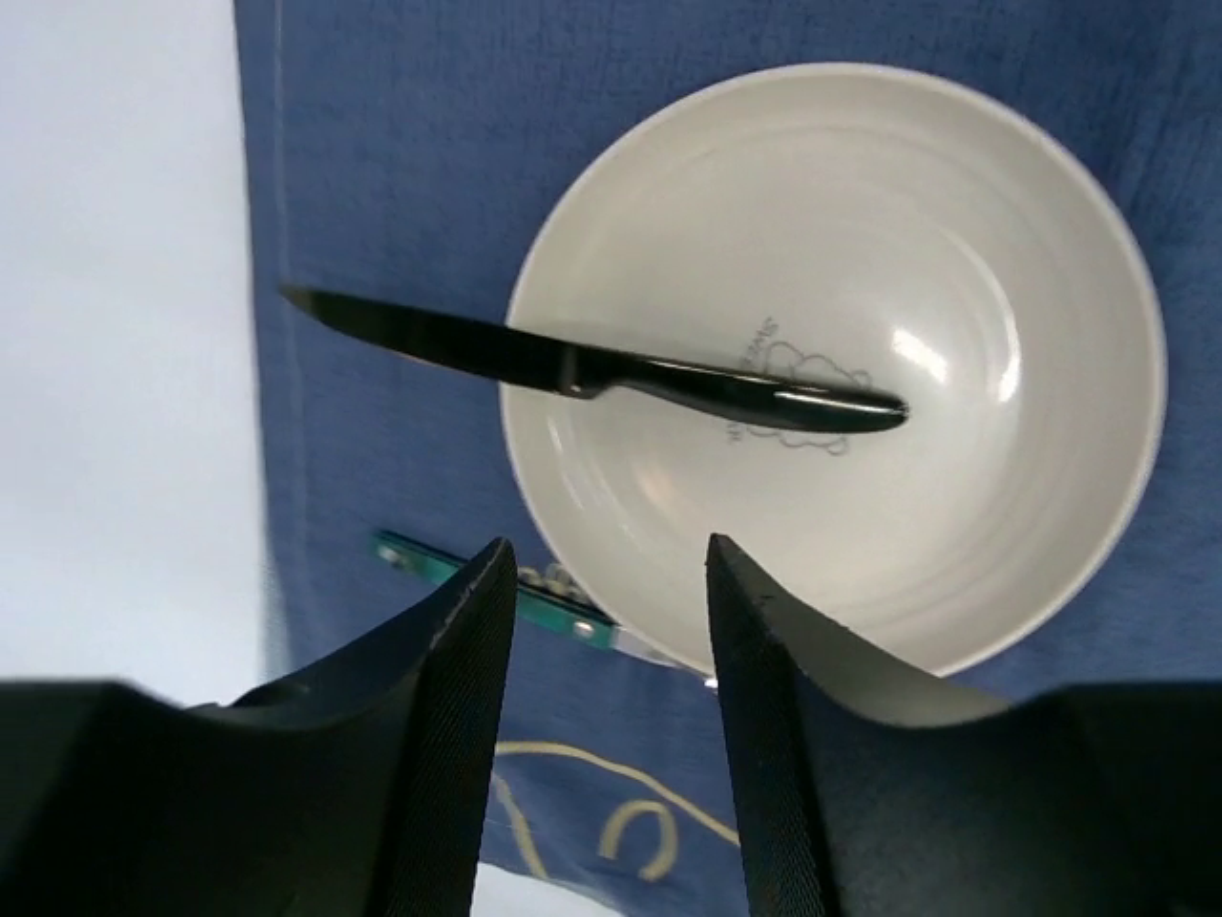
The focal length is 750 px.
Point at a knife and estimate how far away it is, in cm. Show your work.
Position in the image: (493, 352)
Edge pixels: (318, 320), (896, 426)
Size in pixels = sqrt((896 - 318)^2 + (426 - 320)^2) = 588 px
Real size ≈ 20.1 cm
Depth = focal length * real size / size in pixels = 750 * 20.1 / 588 = 25.6 cm
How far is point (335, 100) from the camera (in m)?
0.268
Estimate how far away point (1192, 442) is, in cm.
21.6
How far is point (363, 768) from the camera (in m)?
0.061
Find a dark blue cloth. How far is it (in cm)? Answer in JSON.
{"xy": [422, 128], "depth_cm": 26.5}
